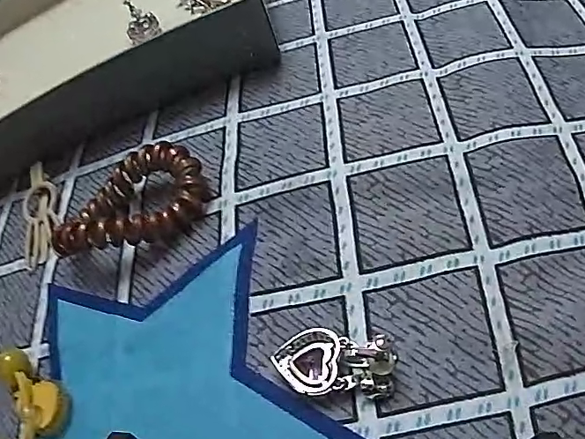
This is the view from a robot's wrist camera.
Operator: Measure the silver hair clip near (318, 361) for me, longest side. (in mm) A rough figure will do. Number only.
Robot: 34
Operator: Need the farther of the cream-lined tray near (54, 34) and the silver hair clip near (318, 361) from the camera.
Robot: cream-lined tray
Operator: How far is the cream-lined tray near (54, 34) from the silver hair clip near (318, 361)? (in mm) A rough figure will do. Number only.
Robot: 305
Operator: To grasp the silver hair clip near (318, 361), what opening width is needed? (in mm) A rough figure will do. Number only.
Robot: 15
